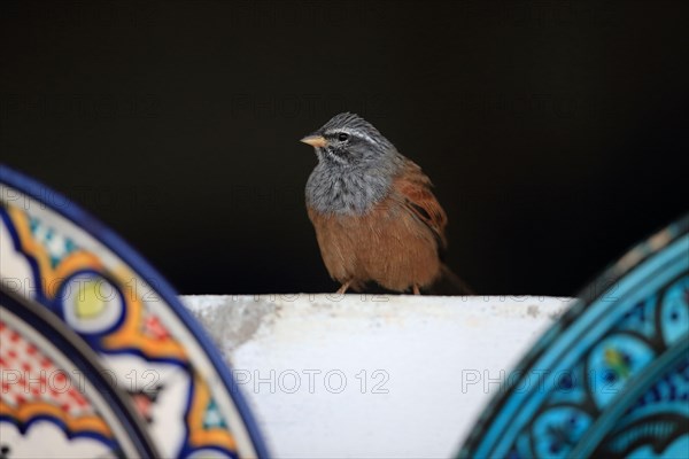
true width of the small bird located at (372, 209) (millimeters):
64
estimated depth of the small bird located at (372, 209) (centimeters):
82.8
